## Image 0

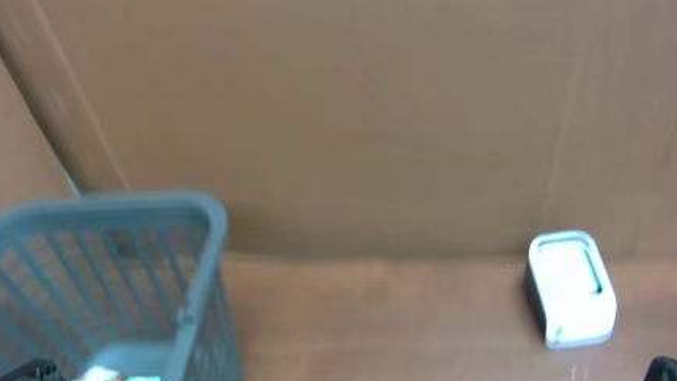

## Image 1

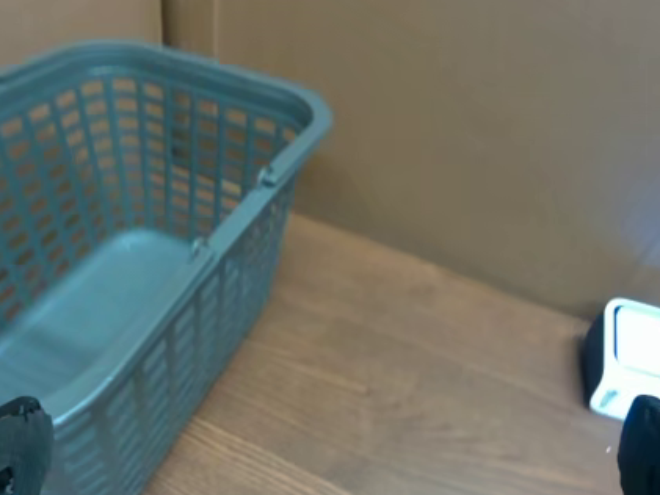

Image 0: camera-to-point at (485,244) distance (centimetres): 79.2
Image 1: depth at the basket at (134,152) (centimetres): 62.3
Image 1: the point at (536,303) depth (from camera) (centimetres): 74.6
